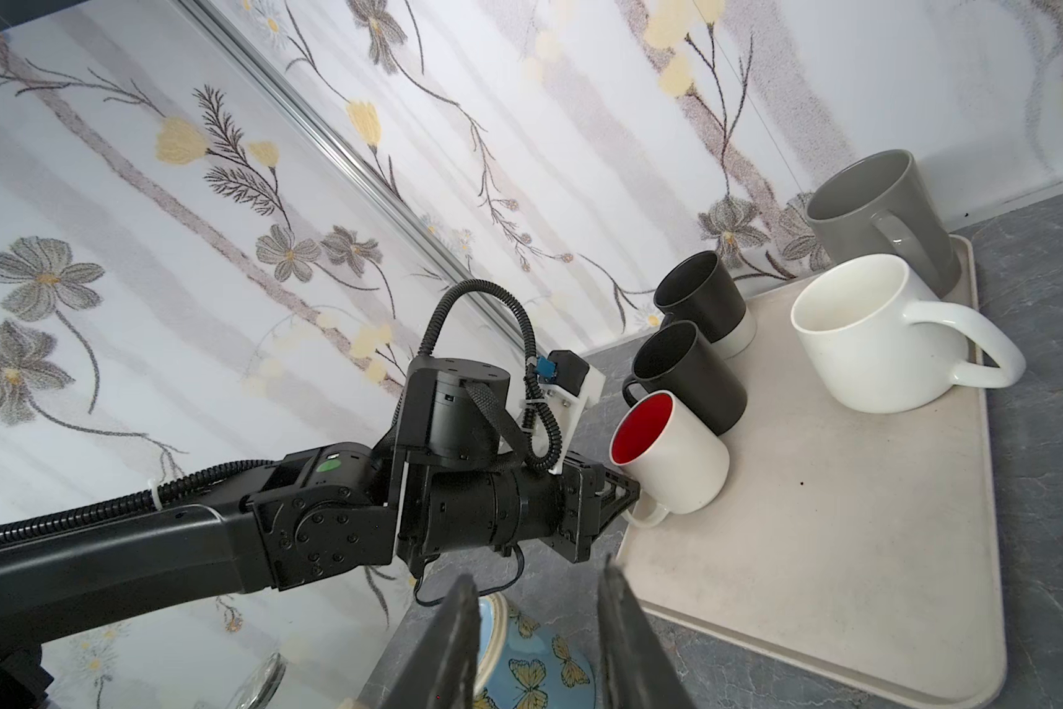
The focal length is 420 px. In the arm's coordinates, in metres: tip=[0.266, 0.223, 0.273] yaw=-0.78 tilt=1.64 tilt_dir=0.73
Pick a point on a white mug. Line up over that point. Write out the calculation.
White mug: at (881, 336)
Where the gripper would land: below the image
Offset right in the image ≈ 0.167 m
Offset up in the image ≈ 0.206 m
Image right, in the arm's axes = (cos(yaw), sin(yaw)) = (cos(-0.78), sin(-0.78)) = (0.711, -0.703)
Image up, in the arm's axes = (-sin(yaw), cos(yaw)) = (0.703, 0.711)
Move = offset right * image right + offset up * image up = 0.167 * (0.711, -0.703) + 0.206 * (0.703, 0.711) = (0.264, 0.029) m
Target = tip + move = (0.266, 0.223) + (0.264, 0.029) = (0.530, 0.252) m
Length of the move = sqrt(0.264^2 + 0.029^2) = 0.266 m
Already lined up (within 0.02 m)? 0.266 >= 0.02, so no
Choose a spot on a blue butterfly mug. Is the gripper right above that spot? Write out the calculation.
Blue butterfly mug: at (534, 680)
Where the gripper would land: below the image
Offset right in the image ≈ -0.175 m
Offset up in the image ≈ 0.147 m
Image right, in the arm's axes = (cos(yaw), sin(yaw)) = (cos(-0.78), sin(-0.78)) = (0.711, -0.703)
Image up, in the arm's axes = (-sin(yaw), cos(yaw)) = (0.703, 0.711)
Move = offset right * image right + offset up * image up = -0.175 * (0.711, -0.703) + 0.147 * (0.703, 0.711) = (-0.021, 0.228) m
Target = tip + move = (0.266, 0.223) + (-0.021, 0.228) = (0.245, 0.451) m
Length of the move = sqrt((-0.021)^2 + 0.228^2) = 0.229 m
Lined up (within 0.02 m)? 0.229 >= 0.02, so no
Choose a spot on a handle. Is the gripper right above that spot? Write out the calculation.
Handle: at (963, 318)
Where the gripper would land: below the image
Offset right in the image ≈ 0.198 m
Offset up in the image ≈ 0.178 m
Image right, in the arm's axes = (cos(yaw), sin(yaw)) = (cos(-0.78), sin(-0.78)) = (0.711, -0.703)
Image up, in the arm's axes = (-sin(yaw), cos(yaw)) = (0.703, 0.711)
Move = offset right * image right + offset up * image up = 0.198 * (0.711, -0.703) + 0.178 * (0.703, 0.711) = (0.266, -0.013) m
Target = tip + move = (0.266, 0.223) + (0.266, -0.013) = (0.532, 0.210) m
Length of the move = sqrt(0.266^2 + (-0.013)^2) = 0.266 m
Lined up (within 0.02 m)? 0.266 >= 0.02, so no
